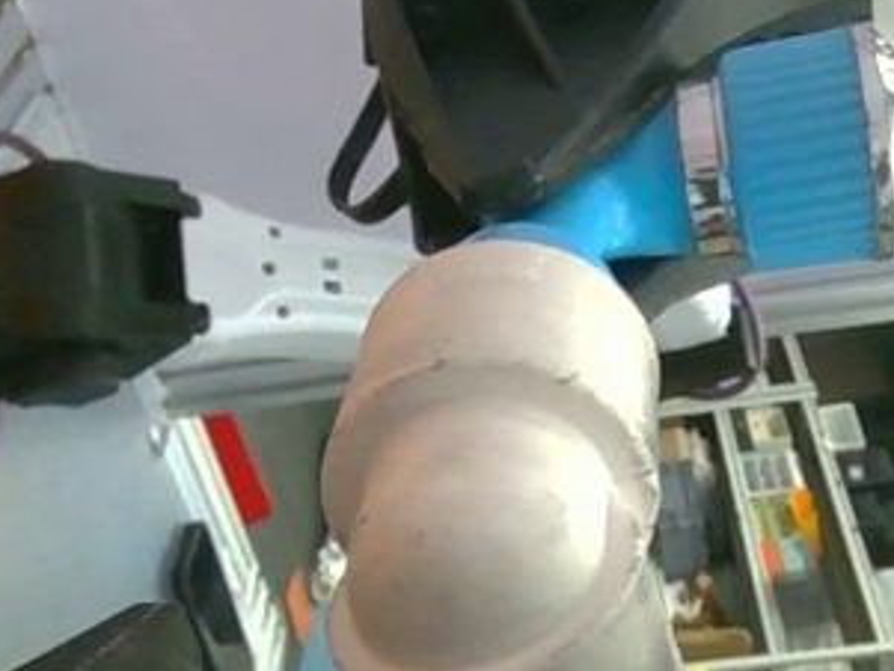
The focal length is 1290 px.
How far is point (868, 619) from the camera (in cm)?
449.2
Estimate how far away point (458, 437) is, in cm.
12.9
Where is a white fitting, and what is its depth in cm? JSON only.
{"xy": [500, 619], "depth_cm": 12.1}
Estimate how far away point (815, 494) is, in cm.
483.4
